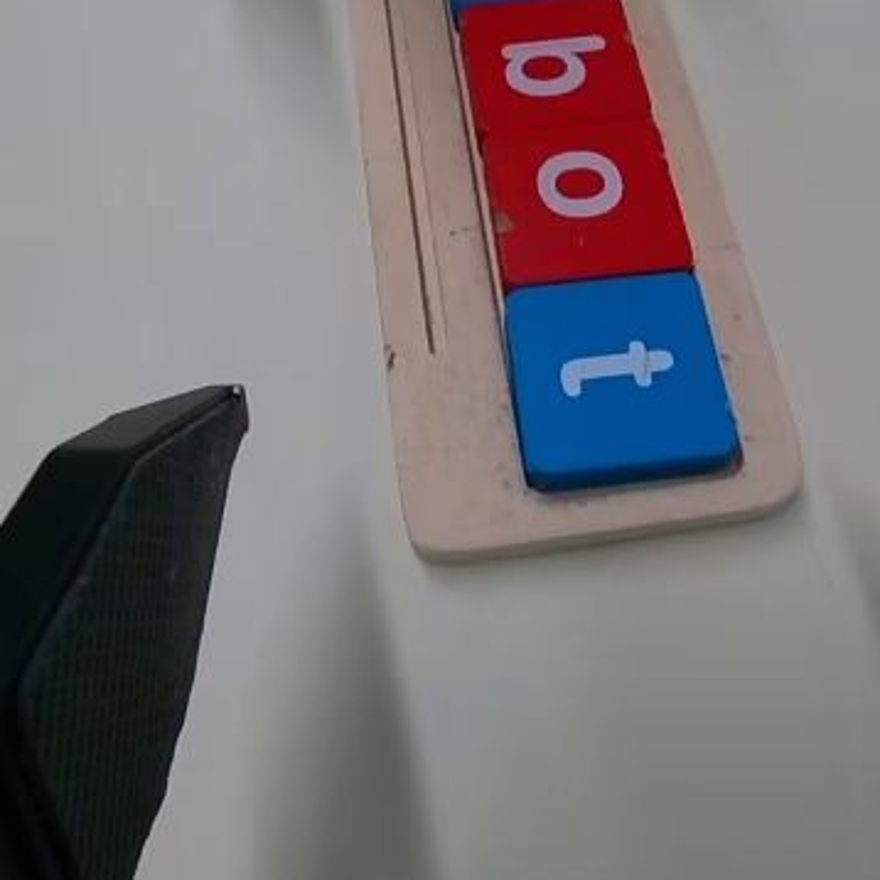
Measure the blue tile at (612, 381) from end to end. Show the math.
Physical size ≈ 3.2 cm
Opposite edges: (516, 393), (718, 368)
Apparent size = √((718 - 516)² + (393 - 368)²) = 204 px
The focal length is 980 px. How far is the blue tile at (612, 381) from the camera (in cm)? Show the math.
Distance from the camera = focal length · physical size / apparent size = 980 · 3.2 / 204 = 15.4 cm
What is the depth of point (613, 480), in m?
0.148
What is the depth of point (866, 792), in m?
0.133
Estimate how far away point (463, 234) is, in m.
0.169
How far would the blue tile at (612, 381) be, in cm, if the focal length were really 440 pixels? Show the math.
Distance from the camera = focal length · physical size / apparent size = 440 · 3.2 / 204 = 6.9 cm
